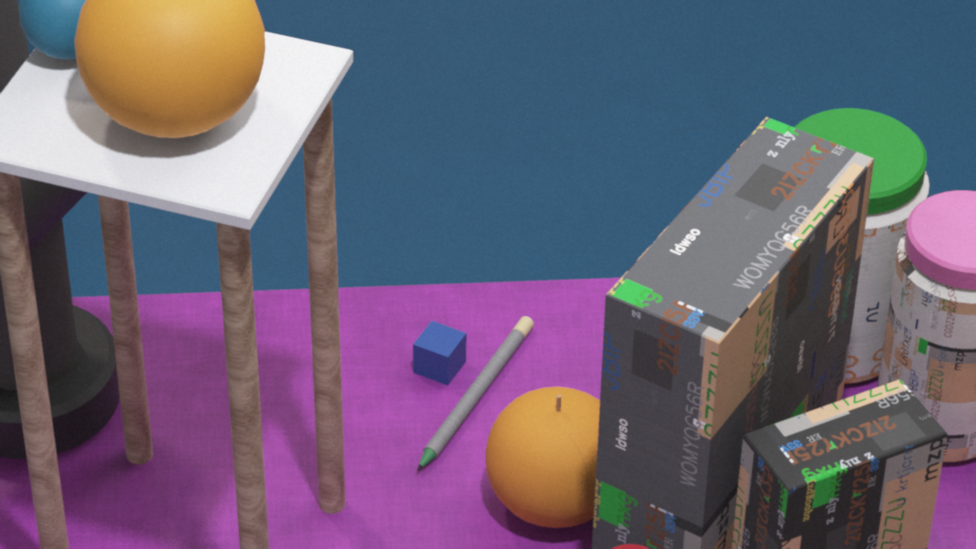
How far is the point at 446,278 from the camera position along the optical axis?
2.565 metres

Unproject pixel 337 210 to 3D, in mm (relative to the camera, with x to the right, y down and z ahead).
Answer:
(-144, -61, 2636)

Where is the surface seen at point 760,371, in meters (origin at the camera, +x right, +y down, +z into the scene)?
(0.129, 0.046, 1.307)

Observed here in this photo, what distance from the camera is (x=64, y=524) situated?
1.380 m

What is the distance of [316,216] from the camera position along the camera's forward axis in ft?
4.319

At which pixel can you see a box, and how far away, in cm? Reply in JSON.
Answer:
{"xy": [726, 335], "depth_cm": 124.3}

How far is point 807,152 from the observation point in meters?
1.339

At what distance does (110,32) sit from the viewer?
1171mm

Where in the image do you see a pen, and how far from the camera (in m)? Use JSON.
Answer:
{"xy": [476, 391], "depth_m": 1.512}

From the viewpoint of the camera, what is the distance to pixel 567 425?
1.410m

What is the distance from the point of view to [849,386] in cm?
153.0

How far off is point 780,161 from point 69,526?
1.381 ft

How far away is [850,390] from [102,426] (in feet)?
1.348

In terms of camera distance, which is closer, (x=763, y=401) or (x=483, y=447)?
(x=763, y=401)

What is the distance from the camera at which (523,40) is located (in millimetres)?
2840

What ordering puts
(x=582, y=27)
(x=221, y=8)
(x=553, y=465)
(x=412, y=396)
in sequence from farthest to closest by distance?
(x=582, y=27) > (x=412, y=396) > (x=553, y=465) > (x=221, y=8)

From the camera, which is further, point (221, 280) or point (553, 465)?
point (553, 465)

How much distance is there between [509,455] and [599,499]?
0.077 m
